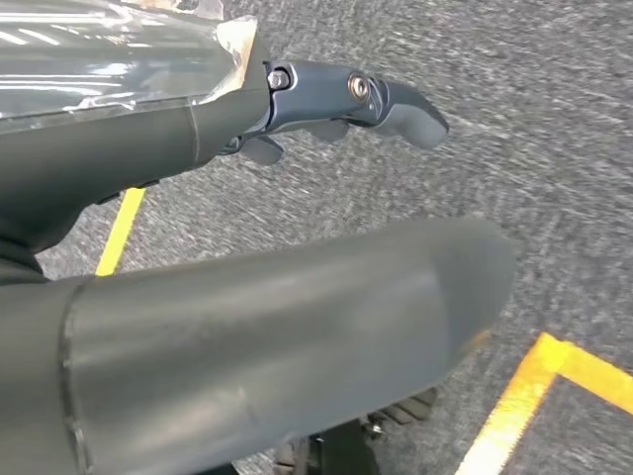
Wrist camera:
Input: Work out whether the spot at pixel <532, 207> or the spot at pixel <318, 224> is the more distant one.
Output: The spot at pixel <318, 224>
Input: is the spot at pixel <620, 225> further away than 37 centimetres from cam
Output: No
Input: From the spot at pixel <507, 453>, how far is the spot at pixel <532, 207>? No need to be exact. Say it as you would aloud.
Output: Sixteen centimetres
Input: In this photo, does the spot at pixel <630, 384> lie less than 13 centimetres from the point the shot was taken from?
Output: No
